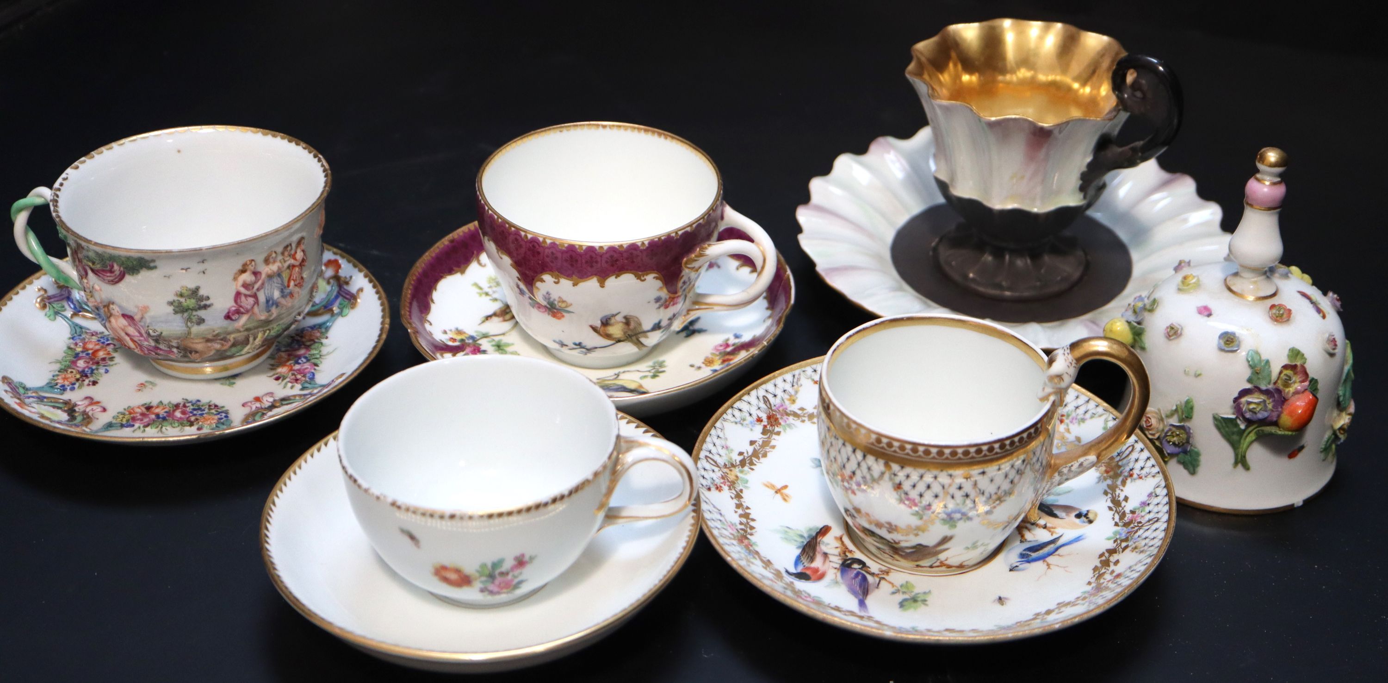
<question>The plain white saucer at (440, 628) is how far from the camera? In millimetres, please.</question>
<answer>530 millimetres</answer>
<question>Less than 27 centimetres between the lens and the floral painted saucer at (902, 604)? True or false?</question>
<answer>false</answer>
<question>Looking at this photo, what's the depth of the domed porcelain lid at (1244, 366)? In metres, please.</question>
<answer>0.577 metres</answer>
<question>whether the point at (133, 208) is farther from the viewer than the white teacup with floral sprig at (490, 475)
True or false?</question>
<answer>true</answer>
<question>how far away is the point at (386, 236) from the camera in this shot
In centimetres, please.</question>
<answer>74.1 centimetres</answer>
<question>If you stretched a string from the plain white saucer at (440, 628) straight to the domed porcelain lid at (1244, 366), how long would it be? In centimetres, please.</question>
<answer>24.9 centimetres</answer>
